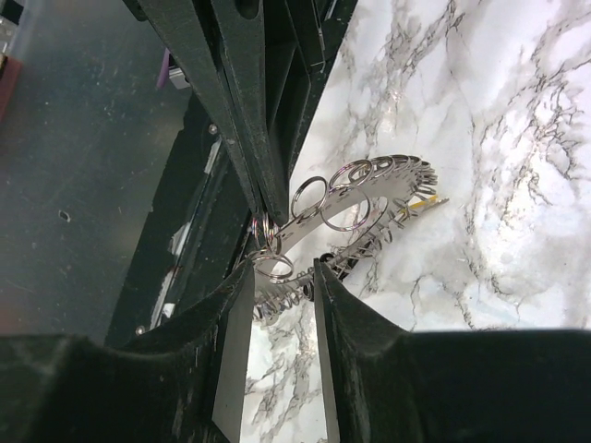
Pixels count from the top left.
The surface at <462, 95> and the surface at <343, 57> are 0.12 metres apart.
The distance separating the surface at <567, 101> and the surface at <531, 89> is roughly 0.03 metres.
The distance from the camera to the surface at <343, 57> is 0.36 metres.
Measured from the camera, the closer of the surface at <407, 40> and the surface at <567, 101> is the surface at <567, 101>.
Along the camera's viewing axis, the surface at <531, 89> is 0.29 metres out.
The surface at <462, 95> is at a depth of 0.31 metres.
